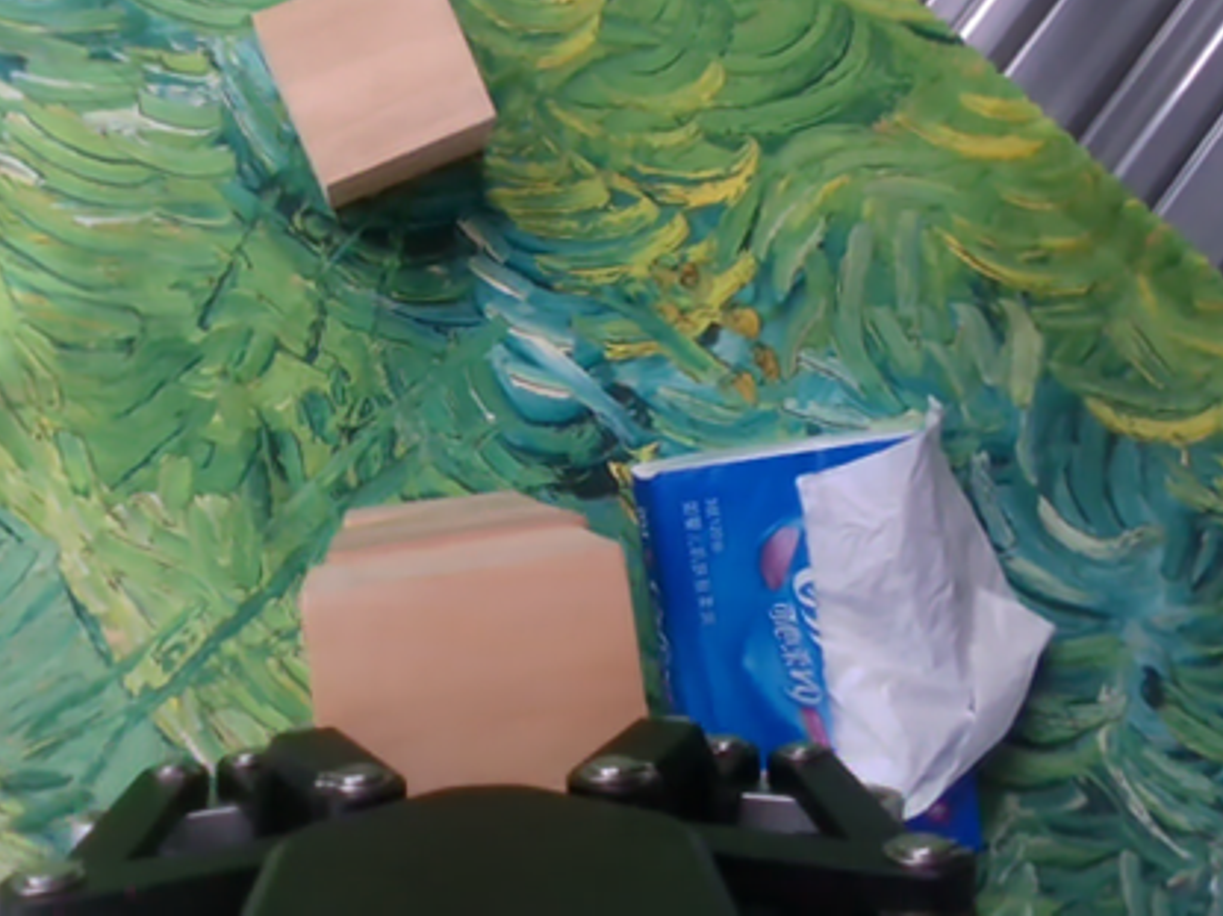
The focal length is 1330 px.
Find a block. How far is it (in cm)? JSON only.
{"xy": [366, 45], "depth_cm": 42.4}
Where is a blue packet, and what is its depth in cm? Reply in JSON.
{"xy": [720, 502], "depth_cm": 44.1}
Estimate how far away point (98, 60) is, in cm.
47.0
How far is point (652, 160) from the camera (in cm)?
49.0
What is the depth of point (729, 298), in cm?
48.9
